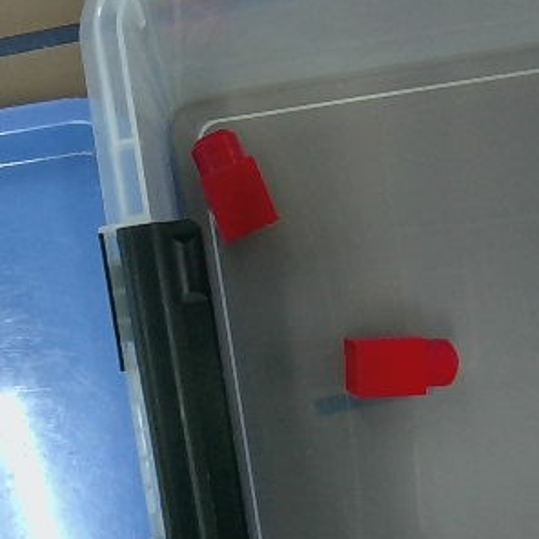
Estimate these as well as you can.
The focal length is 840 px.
Tell me the distance from the viewpoint to the red block at (x=383, y=366). Report lengths in mm. -> I'd say 458 mm.
Can I get the width of the red block at (x=383, y=366)? Report lengths in mm. -> The red block at (x=383, y=366): about 32 mm.
